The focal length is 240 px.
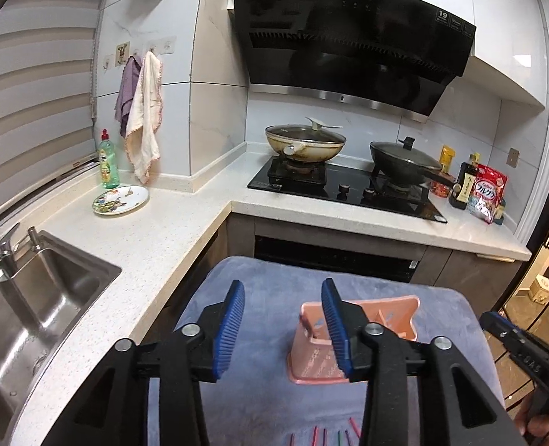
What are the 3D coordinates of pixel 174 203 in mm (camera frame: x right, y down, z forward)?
(-304, -60, 676)

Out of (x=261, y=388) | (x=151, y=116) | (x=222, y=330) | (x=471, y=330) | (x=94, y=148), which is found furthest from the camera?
(x=94, y=148)

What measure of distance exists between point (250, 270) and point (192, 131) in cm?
45.6

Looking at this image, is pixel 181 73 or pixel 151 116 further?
pixel 151 116

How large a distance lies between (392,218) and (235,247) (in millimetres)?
553

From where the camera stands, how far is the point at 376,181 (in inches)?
37.09

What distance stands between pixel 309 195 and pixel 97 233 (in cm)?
67.1

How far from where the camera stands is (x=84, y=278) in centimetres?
37.6

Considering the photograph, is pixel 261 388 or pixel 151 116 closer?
pixel 261 388

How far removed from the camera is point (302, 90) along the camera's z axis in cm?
98.1

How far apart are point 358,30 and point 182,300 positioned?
99.2 cm

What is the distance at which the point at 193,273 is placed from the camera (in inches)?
20.76

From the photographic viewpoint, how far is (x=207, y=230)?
1.925ft

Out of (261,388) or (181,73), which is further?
(181,73)

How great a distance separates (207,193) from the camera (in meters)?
0.75

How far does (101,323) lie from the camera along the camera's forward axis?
0.30 metres

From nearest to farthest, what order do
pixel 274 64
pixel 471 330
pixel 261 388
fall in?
pixel 261 388, pixel 471 330, pixel 274 64

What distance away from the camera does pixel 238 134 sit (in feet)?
3.56

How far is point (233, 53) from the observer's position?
2.543 feet

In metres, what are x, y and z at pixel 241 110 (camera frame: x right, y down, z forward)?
(-0.164, -0.553, 1.063)

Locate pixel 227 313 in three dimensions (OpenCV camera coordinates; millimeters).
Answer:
(-19, 37, 91)

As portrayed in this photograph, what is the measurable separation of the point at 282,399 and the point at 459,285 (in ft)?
2.88

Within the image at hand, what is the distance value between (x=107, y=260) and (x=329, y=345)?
18.90 inches
